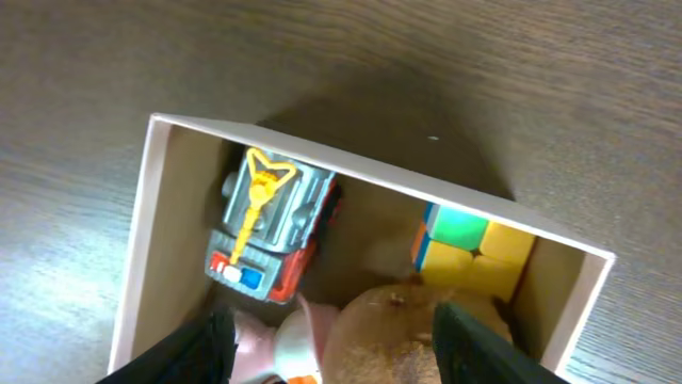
Query: Forward gap along the approach axis between gripper tips and the toy truck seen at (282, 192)? [cm] No need to be exact. Just the number.
Result: 8
Query: Tell me the sideways offset of the toy truck relative to the end effector. [cm] No need to be exact. Just the number. Count right as positive.
Result: -3
